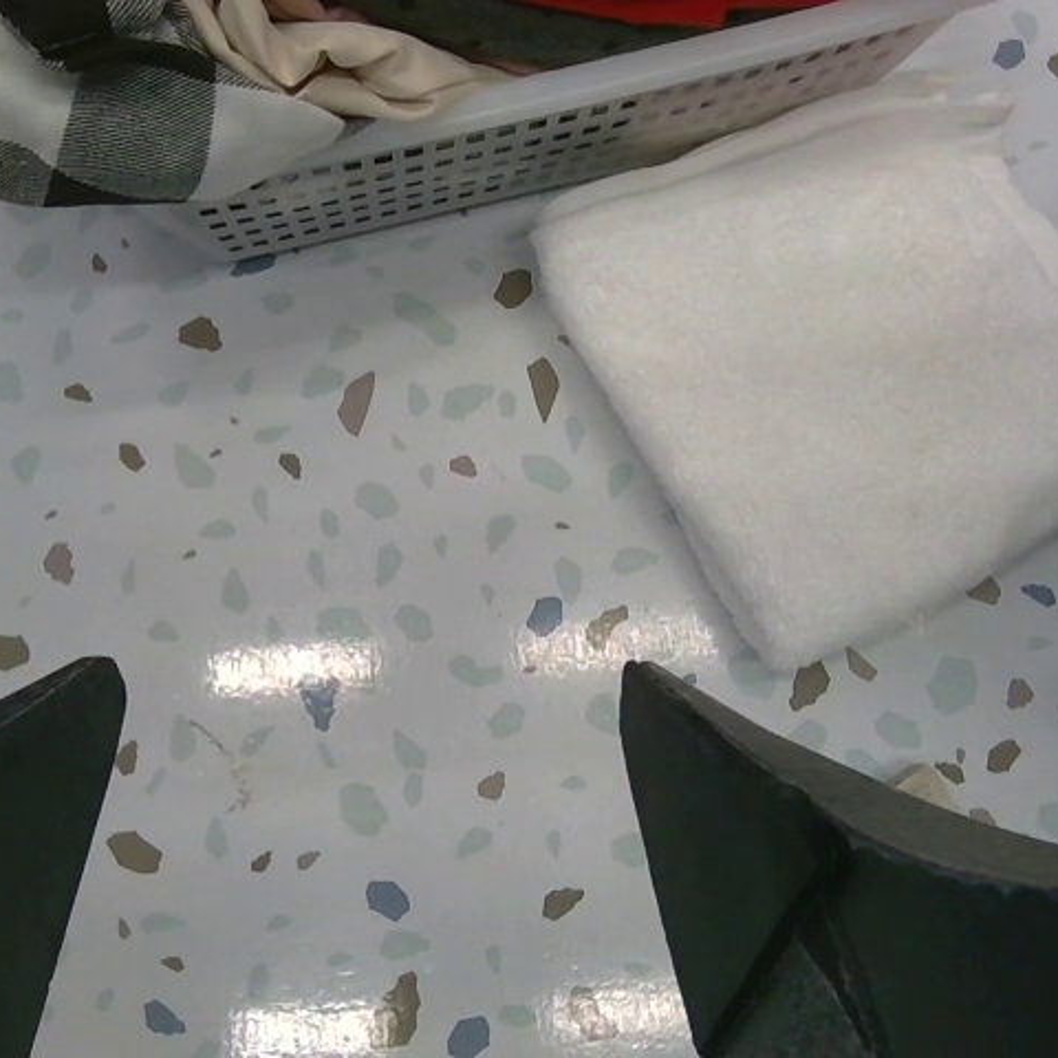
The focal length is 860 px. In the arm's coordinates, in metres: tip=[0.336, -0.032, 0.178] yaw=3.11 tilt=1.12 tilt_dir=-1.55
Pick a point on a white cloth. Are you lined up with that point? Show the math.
White cloth: pixel (845, 342)
Where the gripper would land if lowered vertically: (432, 730)
Offset right in the image ~ 0.150 m
Offset up in the image ~ 0.132 m
Image right, in the arm's axes = (cos(yaw), sin(yaw)) = (cos(3.11), sin(3.11)) = (-1.000, 0.032)
Image up, in the arm's axes = (-sin(yaw), cos(yaw)) = (-0.032, -1.000)
Move = offset right * image right + offset up * image up = 0.150 * (-1.000, 0.032) + 0.132 * (-0.032, -1.000) = (-0.154, -0.127) m
Target = tip + move = (0.336, -0.032) + (-0.154, -0.127) = (0.182, -0.159) m
Distance to move = sqrt((-0.154)**2 + (-0.127)**2) = 0.200 m
Lined up (within 0.02 m)? 0.200 >= 0.02, so no
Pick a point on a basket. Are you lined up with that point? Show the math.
Basket: pixel (492, 126)
Where the gripper would land if lowered vertically: (432, 730)
Offset right in the image ~ 0.026 m
Offset up in the image ~ 0.168 m
Image right, in the arm's axes = (cos(yaw), sin(yaw)) = (cos(3.11), sin(3.11)) = (-1.000, 0.032)
Image up, in the arm's axes = (-sin(yaw), cos(yaw)) = (-0.032, -1.000)
Move = offset right * image right + offset up * image up = 0.026 * (-1.000, 0.032) + 0.168 * (-0.032, -1.000) = (-0.031, -0.167) m
Target = tip + move = (0.336, -0.032) + (-0.031, -0.167) = (0.305, -0.199) m
Distance to move = sqrt((-0.031)**2 + (-0.167)**2) = 0.170 m
Lined up (within 0.02 m)? 0.170 >= 0.02, so no
